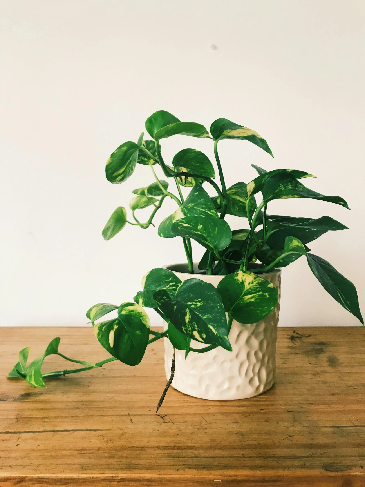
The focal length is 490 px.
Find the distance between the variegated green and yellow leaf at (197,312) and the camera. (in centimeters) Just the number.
48.0

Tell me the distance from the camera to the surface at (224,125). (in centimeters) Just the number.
55.7

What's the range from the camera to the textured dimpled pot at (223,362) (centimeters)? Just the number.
60.8

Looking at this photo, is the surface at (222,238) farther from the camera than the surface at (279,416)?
no

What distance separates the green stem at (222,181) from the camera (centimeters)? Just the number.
59.9

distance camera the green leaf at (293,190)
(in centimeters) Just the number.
53.9

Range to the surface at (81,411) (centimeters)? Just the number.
60.9

